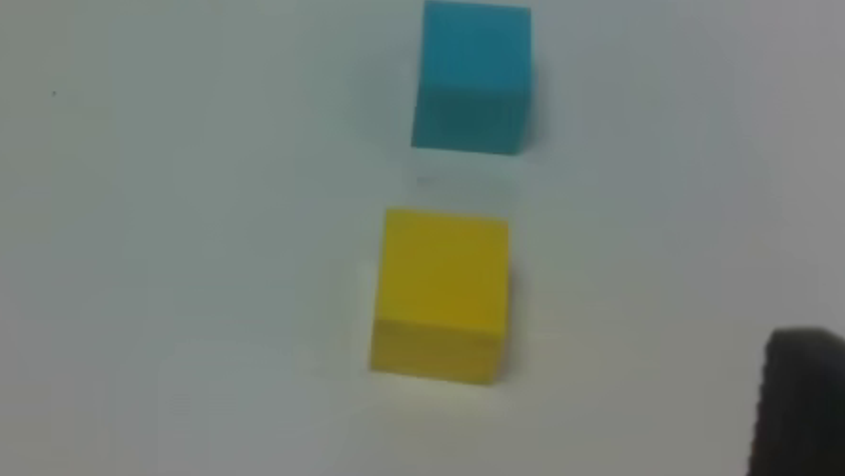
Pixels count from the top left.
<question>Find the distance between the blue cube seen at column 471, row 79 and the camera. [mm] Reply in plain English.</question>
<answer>Looking through the camera, the blue cube seen at column 471, row 79 is about 404 mm away.</answer>
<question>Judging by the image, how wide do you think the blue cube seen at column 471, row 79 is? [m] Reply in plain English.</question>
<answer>The width of the blue cube seen at column 471, row 79 is 0.039 m.</answer>
